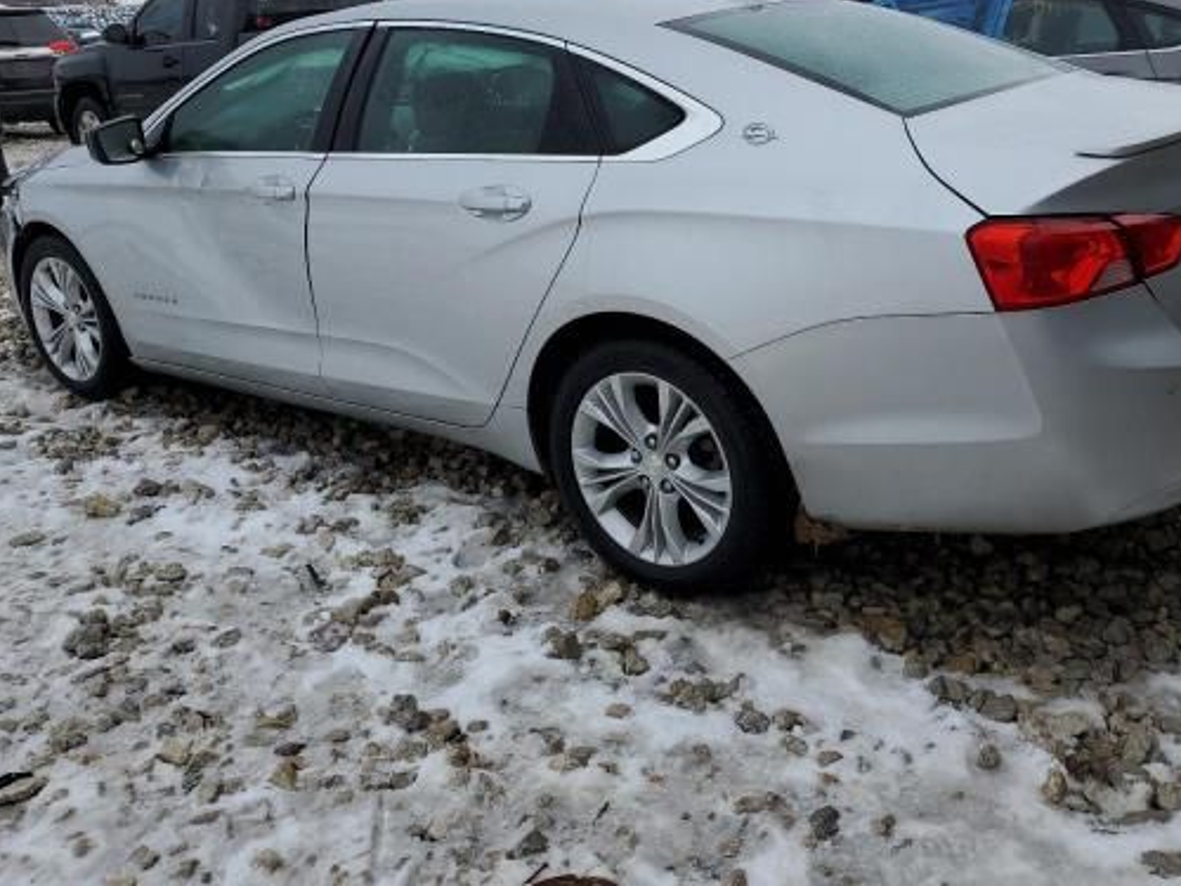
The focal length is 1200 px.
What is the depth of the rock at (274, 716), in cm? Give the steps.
Edge pixels: (257, 724), (297, 713)
Real span ≈ 9.5 cm
Span in the image = √((297 - 257)² + (724 - 713)²) = 41 px
Depth = focal length × real span / span in the image = 1200 × 9.5 / 41 = 278.0 cm
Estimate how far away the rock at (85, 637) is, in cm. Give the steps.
Edge pixels: (88, 611), (88, 660)
Real span ≈ 12.6 cm
Span in the image = 660 - 611 = 49 px
Depth = focal length × real span / span in the image = 1200 × 12.6 / 49 = 308.6 cm
